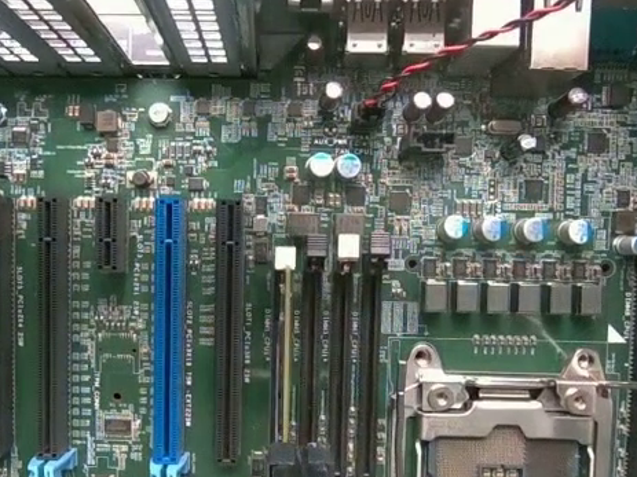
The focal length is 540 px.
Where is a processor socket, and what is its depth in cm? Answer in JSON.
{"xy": [513, 448], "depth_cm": 18.6}
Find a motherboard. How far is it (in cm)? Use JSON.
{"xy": [193, 274], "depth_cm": 19.0}
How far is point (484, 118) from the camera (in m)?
0.19
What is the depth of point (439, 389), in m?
0.18
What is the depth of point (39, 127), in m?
0.19
